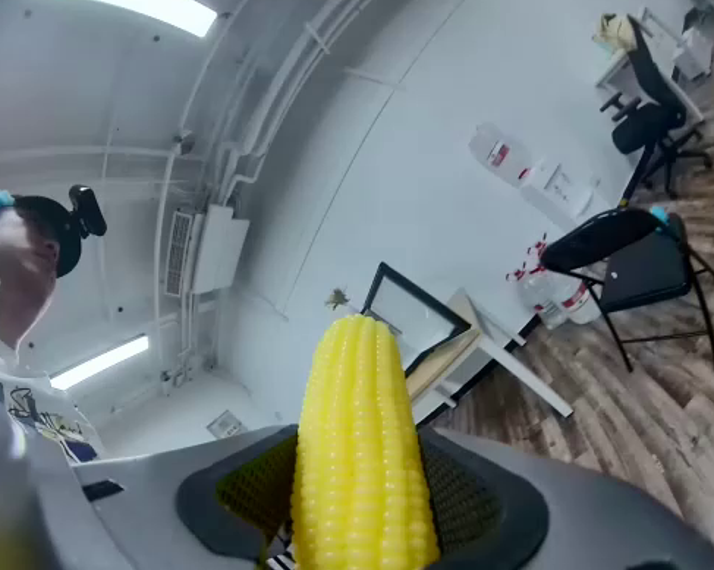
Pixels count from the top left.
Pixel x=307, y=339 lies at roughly 2.615 m from the camera.
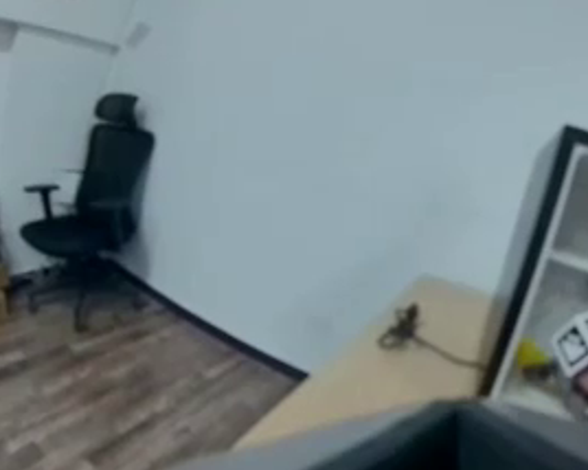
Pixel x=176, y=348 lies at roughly 1.802 m from the camera.
